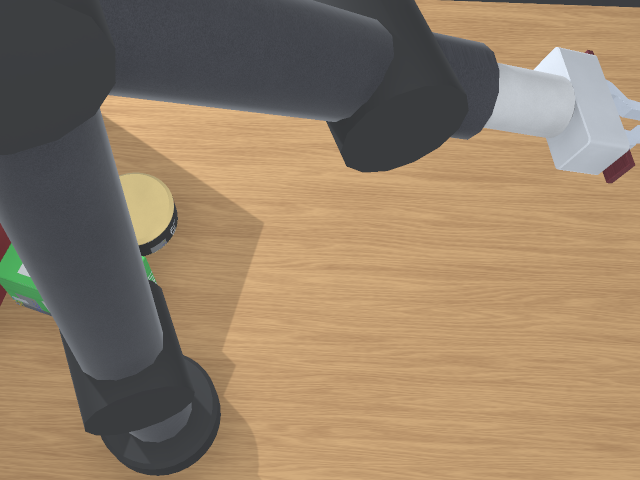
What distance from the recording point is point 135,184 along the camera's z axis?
888mm

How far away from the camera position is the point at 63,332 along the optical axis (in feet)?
1.813

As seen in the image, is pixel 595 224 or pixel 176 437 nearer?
pixel 176 437

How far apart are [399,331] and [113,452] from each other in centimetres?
29.0

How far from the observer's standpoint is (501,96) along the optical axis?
1.829 ft

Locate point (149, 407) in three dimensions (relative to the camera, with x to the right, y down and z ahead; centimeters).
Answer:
(-12.6, 12.3, 64.1)

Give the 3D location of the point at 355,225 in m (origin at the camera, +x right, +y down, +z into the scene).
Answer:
(0.037, -0.015, 0.905)

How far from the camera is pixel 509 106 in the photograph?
56.3 centimetres

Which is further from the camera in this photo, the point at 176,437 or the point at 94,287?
the point at 176,437

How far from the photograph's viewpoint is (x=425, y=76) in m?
0.492

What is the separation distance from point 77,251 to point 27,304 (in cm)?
44.7

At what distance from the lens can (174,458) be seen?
764 millimetres

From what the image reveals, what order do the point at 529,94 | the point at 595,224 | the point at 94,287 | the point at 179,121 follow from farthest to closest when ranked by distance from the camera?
the point at 179,121
the point at 595,224
the point at 529,94
the point at 94,287

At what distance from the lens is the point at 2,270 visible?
80.4cm

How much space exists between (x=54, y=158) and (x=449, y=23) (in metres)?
0.739

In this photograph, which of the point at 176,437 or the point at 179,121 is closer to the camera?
the point at 176,437

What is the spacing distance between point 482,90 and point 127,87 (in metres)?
0.252

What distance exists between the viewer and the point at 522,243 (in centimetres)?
89.5

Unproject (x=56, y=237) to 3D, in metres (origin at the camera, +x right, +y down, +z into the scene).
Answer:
(-0.128, -0.001, 0.424)

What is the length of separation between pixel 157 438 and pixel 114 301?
0.287 m

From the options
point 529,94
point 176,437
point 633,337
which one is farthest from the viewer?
point 633,337

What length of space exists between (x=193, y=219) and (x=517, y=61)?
0.413m

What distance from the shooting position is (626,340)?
847 mm
